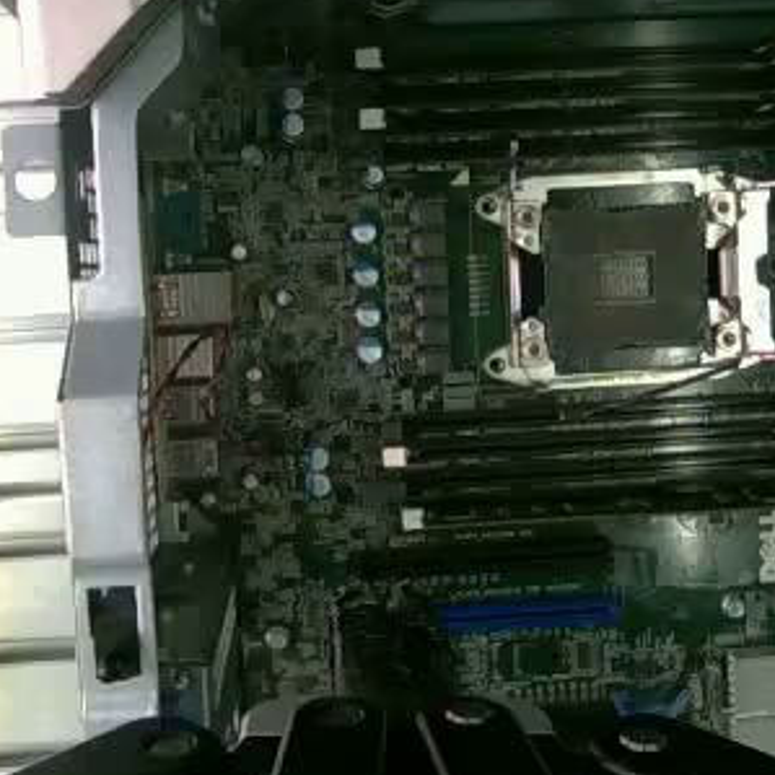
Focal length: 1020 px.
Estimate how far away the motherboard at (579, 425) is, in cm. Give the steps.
Physical size: about 24.4 cm
Edge pixels: (575, 24), (582, 709)
Size in the image = sqrt((582 - 575)^2 + (709 - 24)^2) = 685 px
Depth = focal length * physical size / size in the image = 1020 * 24.4 / 685 = 36.3 cm
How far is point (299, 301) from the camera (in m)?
0.358
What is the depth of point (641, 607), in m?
0.367
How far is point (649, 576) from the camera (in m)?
0.366
